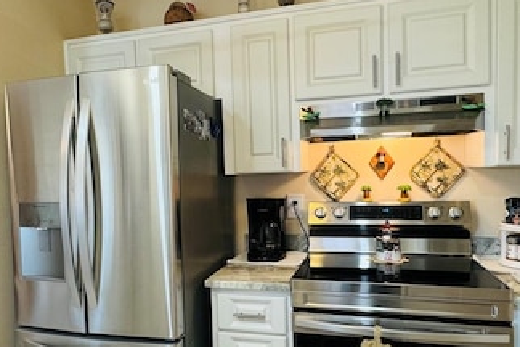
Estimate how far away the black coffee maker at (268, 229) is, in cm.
212.5
